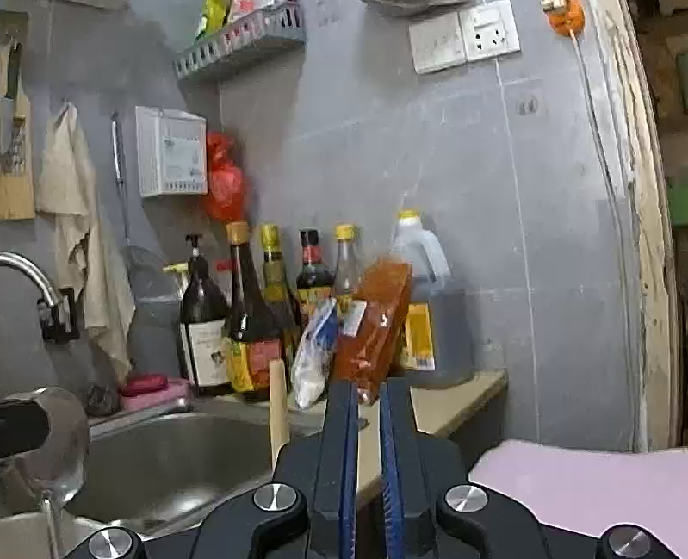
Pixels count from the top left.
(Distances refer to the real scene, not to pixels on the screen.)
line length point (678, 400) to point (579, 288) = 0.247 metres
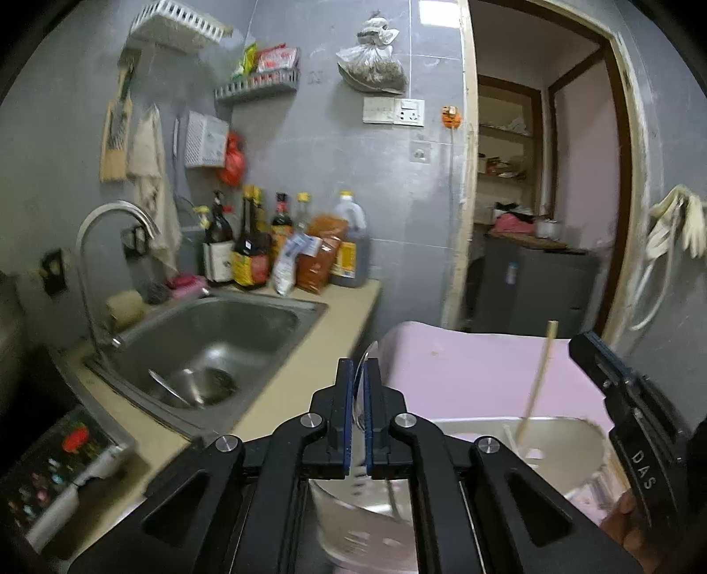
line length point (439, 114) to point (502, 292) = 0.938 metres
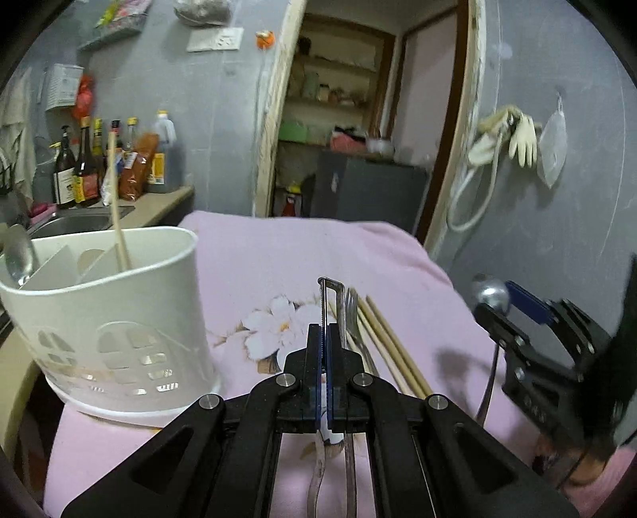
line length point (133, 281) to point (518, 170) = 1.013 metres
